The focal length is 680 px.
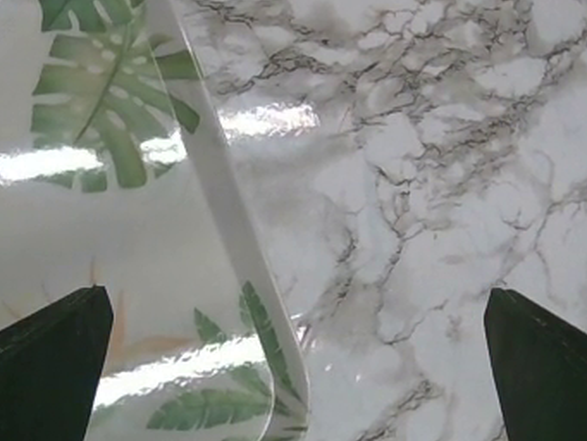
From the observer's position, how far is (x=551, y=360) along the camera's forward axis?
106 mm

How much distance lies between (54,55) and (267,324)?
15.1cm

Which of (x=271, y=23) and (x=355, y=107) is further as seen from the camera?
(x=355, y=107)

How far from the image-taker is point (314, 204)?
353 mm

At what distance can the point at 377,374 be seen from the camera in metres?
0.37

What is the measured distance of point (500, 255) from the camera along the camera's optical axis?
434 millimetres

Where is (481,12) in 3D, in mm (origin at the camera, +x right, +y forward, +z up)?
(123, 434, 136)

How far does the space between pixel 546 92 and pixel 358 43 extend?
6.72 inches

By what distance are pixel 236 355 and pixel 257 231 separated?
0.06 metres

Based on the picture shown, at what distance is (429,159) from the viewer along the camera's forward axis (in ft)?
1.32

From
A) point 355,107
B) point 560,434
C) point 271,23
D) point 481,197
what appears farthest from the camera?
point 481,197

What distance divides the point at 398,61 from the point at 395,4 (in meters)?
0.03

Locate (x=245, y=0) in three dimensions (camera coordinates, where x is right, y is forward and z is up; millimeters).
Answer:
(-24, 335, 109)

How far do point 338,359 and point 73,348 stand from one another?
0.24 m

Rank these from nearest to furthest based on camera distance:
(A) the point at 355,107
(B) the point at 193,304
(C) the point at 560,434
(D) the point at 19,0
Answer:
(C) the point at 560,434, (D) the point at 19,0, (B) the point at 193,304, (A) the point at 355,107

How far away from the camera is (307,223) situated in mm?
350

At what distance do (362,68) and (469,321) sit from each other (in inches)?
6.62

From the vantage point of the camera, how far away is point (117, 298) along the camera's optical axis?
0.29m

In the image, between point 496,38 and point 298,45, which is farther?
point 496,38

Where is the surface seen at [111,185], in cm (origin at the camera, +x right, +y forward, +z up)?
(-7.7, 28.8, 1.5)

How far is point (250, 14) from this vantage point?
13.23 inches

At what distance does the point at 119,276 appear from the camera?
289 mm
